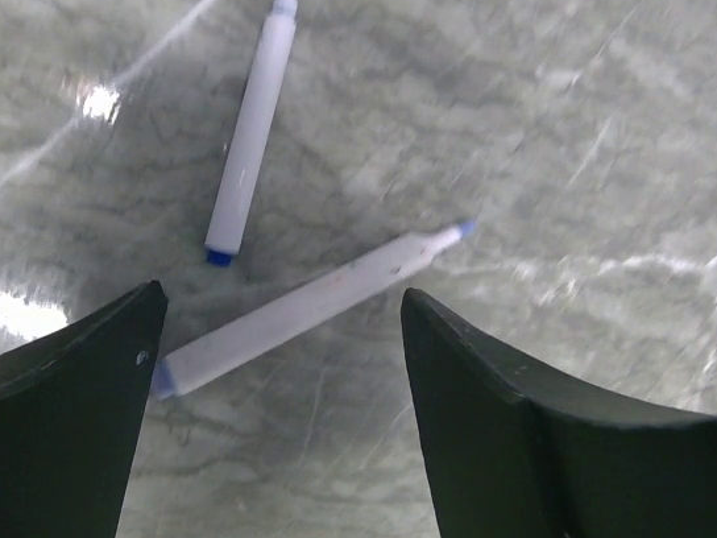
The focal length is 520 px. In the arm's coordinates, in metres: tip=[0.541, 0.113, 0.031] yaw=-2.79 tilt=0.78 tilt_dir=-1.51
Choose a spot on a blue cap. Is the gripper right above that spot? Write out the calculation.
Blue cap: pixel (218, 259)
Spot straight below the gripper: (273, 288)
Error right in the image ~ -0.017 m
Error up in the image ~ 0.011 m
Image right, in the arm's axes = (cos(yaw), sin(yaw)) = (cos(-2.79), sin(-2.79)) = (-0.939, -0.344)
Image up, in the arm's axes = (-sin(yaw), cos(yaw)) = (0.344, -0.939)
Move = error right * image right + error up * image up = -0.017 * (-0.939, -0.344) + 0.011 * (0.344, -0.939) = (0.020, -0.004) m
New position = tip + move = (0.541, 0.113) + (0.020, -0.004) = (0.561, 0.109) m
Distance to move = sqrt(0.020**2 + (-0.004)**2) = 0.02040 m
Lined up (within 0.02 m)? 0.02040 >= 0.02, so no
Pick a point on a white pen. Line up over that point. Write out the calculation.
White pen: pixel (258, 104)
Spot straight below the gripper: (273, 288)
Error right in the image ~ -0.006 m
Error up in the image ~ 0.054 m
Image right, in the arm's axes = (cos(yaw), sin(yaw)) = (cos(-2.79), sin(-2.79)) = (-0.939, -0.344)
Image up, in the arm's axes = (-sin(yaw), cos(yaw)) = (0.344, -0.939)
Move = error right * image right + error up * image up = -0.006 * (-0.939, -0.344) + 0.054 * (0.344, -0.939) = (0.024, -0.049) m
New position = tip + move = (0.541, 0.113) + (0.024, -0.049) = (0.565, 0.064) m
Distance to move = sqrt(0.024**2 + (-0.049)**2) = 0.055 m
Already lined up (within 0.02 m)? 0.055 >= 0.02, so no
